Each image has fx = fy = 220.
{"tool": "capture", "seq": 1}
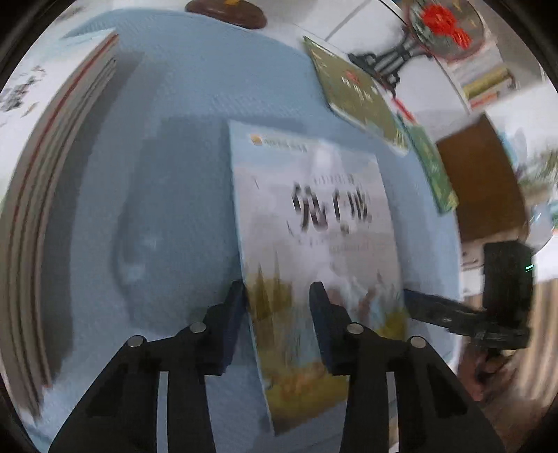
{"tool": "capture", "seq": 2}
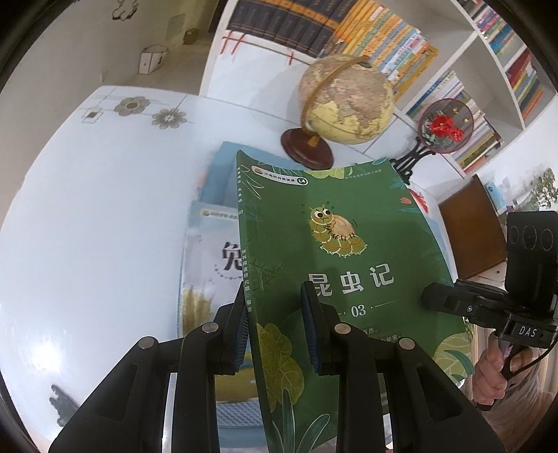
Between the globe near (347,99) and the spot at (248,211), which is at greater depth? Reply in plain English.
The farther one is the globe near (347,99).
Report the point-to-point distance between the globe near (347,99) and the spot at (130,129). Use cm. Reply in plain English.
Roughly 40.7 cm.
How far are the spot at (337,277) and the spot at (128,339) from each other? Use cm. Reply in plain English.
They're about 24.9 cm apart.
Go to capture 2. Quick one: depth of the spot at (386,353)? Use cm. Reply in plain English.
It's 6.4 cm away.
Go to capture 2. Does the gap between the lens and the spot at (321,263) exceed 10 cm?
yes
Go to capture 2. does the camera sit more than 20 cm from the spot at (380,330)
no
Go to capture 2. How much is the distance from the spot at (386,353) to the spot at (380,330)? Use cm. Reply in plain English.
I'd say 6.7 cm.
